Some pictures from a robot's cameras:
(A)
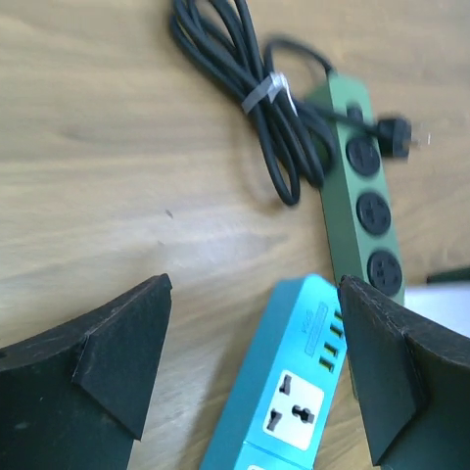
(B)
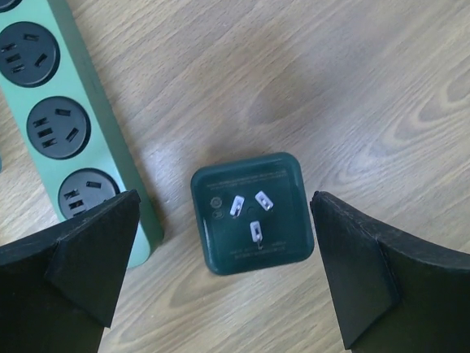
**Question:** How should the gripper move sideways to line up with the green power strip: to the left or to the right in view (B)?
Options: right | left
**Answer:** left

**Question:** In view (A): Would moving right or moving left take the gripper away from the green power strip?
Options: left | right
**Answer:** left

